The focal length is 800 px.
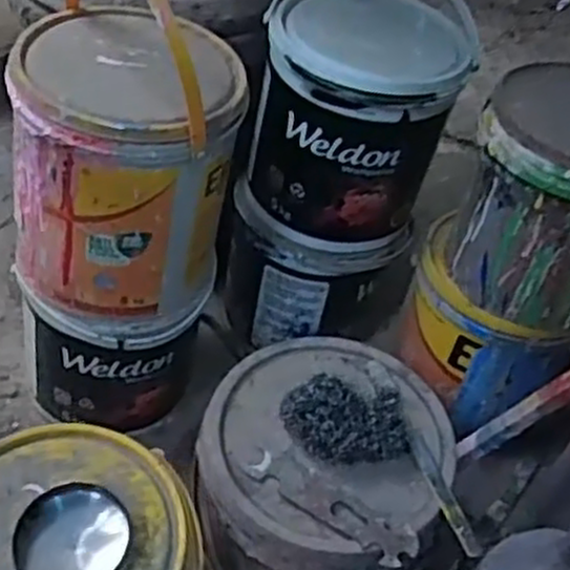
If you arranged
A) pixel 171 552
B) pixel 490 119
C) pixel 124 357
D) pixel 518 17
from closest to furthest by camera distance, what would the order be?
pixel 171 552
pixel 490 119
pixel 124 357
pixel 518 17

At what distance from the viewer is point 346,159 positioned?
2.266 ft

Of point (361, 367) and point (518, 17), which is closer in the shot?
point (361, 367)

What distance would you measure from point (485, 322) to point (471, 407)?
0.372 feet

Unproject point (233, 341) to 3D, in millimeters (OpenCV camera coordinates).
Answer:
(-60, 65, 930)

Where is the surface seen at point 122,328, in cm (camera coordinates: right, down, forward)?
(-13.9, 3.7, 68.5)

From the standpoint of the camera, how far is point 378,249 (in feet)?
2.60

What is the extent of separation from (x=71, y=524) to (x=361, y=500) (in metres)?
0.20

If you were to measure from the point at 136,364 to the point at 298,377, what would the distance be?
17.4cm

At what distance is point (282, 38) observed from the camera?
0.67 metres

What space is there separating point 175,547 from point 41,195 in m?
0.28

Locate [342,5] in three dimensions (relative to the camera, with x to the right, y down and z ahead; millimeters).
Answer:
(53, -255, 729)

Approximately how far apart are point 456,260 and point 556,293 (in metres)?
0.10

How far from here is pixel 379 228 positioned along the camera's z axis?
0.76 metres

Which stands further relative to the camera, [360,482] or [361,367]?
[361,367]

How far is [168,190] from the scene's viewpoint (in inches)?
23.23

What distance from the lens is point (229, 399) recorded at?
2.054 ft

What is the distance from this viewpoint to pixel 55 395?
78.3cm

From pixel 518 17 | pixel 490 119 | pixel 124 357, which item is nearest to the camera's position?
pixel 490 119

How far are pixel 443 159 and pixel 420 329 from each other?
1.404 feet

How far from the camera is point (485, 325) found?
74.3 cm

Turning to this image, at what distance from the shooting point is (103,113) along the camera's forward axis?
54.9 cm
